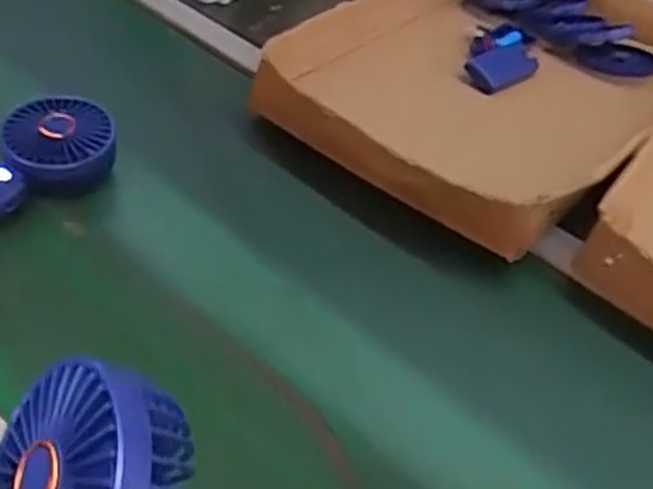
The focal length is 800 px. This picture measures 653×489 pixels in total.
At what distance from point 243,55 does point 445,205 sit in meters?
0.29

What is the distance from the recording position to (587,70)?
3.069ft

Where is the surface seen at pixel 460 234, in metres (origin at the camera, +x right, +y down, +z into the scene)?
(0.104, -0.009, 0.642)

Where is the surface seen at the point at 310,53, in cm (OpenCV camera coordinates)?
(-1.6, -18.7, 77.1)

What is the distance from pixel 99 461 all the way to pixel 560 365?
488mm

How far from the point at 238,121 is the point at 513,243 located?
12.24 inches

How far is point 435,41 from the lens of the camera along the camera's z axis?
2.869 ft

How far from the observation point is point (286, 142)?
0.72 meters

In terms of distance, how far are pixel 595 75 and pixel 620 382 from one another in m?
0.41

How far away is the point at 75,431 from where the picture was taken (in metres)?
0.29

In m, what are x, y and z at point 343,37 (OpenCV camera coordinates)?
(0.017, -0.216, 0.821)

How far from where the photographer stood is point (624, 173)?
0.66 meters

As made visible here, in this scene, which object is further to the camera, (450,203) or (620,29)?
(620,29)

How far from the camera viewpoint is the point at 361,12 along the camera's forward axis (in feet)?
2.83

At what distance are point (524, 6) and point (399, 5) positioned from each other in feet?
0.54

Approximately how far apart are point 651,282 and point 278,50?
0.37 metres

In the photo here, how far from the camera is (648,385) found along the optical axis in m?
0.65

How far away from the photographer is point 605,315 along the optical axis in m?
0.65

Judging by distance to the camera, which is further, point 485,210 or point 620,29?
point 620,29

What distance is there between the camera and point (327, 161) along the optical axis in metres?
0.69
